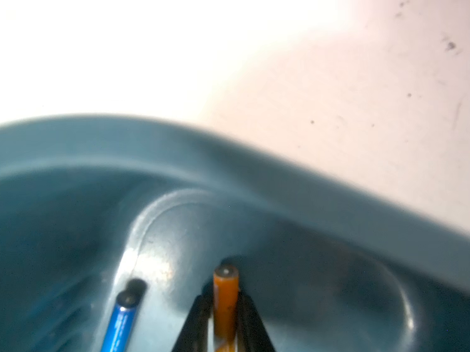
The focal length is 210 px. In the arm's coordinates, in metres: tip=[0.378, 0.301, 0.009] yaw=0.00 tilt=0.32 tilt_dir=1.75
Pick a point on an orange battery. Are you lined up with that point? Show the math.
Orange battery: pixel (225, 322)
Going straight down, the gripper lands at: (218, 308)
Offset right in the image ≈ 0.003 m
Offset up in the image ≈ 0.000 m
Image right, in the arm's axes = (cos(yaw), sin(yaw)) = (cos(0.00), sin(0.00)) = (1.000, 0.000)
Image up, in the arm's axes = (-sin(yaw), cos(yaw)) = (0.000, 1.000)
Move = offset right * image right + offset up * image up = 0.003 * (1.000, 0.000) + 0.000 * (0.000, 1.000) = (0.003, 0.000) m
Goal = tip + move = (0.378, 0.301) + (0.003, 0.000) = (0.381, 0.301) m
Distance to move = sqrt(0.003^2 + 0.000^2) = 0.003 m
Lined up (within 0.02 m)? 0.003 < 0.02, so yes
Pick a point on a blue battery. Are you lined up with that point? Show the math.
Blue battery: pixel (117, 332)
Going straight down, the gripper lands at: (218, 308)
Offset right in the image ≈ -0.043 m
Offset up in the image ≈ -0.007 m
Image right, in the arm's axes = (cos(yaw), sin(yaw)) = (cos(0.00), sin(0.00)) = (1.000, 0.000)
Image up, in the arm's axes = (-sin(yaw), cos(yaw)) = (0.000, 1.000)
Move = offset right * image right + offset up * image up = -0.043 * (1.000, 0.000) + (-0.007) * (0.000, 1.000) = (-0.043, -0.007) m
Goal = tip + move = (0.378, 0.301) + (-0.043, -0.007) = (0.335, 0.294) m
Distance to move = sqrt((-0.043)^2 + (-0.007)^2) = 0.044 m
Lined up (within 0.02 m)? 0.044 >= 0.02, so no
